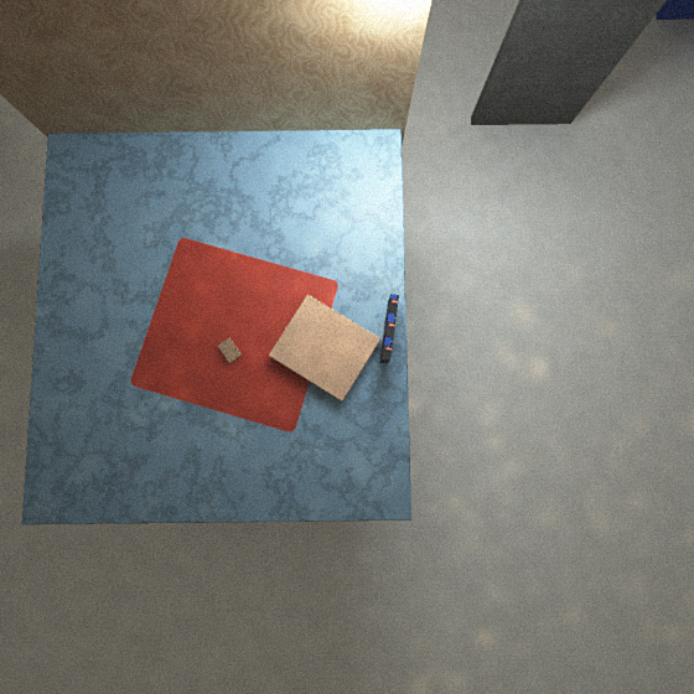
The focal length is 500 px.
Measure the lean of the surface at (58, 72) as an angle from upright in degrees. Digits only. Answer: 0
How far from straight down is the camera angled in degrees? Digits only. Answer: 7
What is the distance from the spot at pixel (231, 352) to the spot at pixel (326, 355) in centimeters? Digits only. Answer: 23
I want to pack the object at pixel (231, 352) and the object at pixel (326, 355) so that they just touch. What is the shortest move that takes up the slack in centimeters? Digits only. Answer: 7
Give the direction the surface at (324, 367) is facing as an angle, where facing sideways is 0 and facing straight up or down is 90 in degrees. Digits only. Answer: 90
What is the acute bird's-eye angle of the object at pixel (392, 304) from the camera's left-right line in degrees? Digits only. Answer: 82
